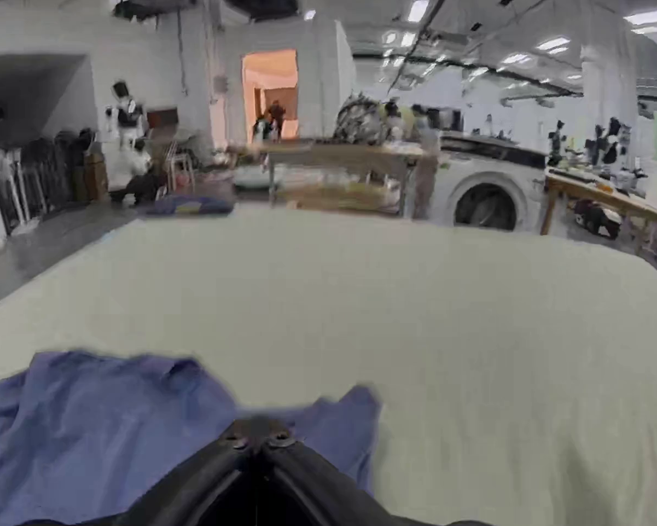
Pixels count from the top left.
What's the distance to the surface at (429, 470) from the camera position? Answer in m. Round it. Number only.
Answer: 0.3
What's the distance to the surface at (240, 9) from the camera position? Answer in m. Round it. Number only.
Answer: 4.3
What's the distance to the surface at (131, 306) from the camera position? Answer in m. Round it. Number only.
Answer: 0.4
